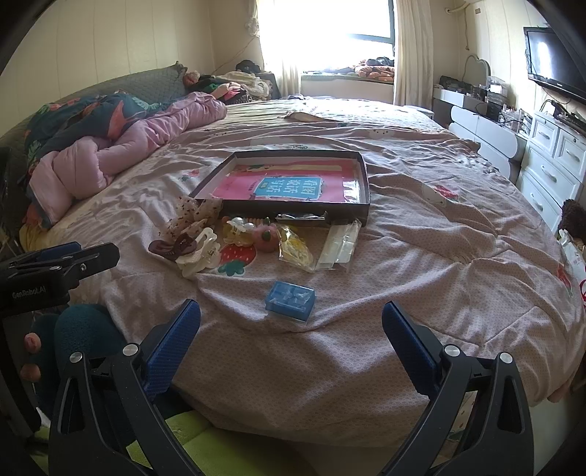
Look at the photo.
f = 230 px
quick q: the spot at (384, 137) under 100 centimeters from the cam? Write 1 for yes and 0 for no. 1
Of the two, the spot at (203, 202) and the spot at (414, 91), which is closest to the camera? spot at (203, 202)
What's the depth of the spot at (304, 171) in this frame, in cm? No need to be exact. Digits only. 47
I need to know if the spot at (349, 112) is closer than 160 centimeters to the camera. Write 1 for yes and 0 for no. 1
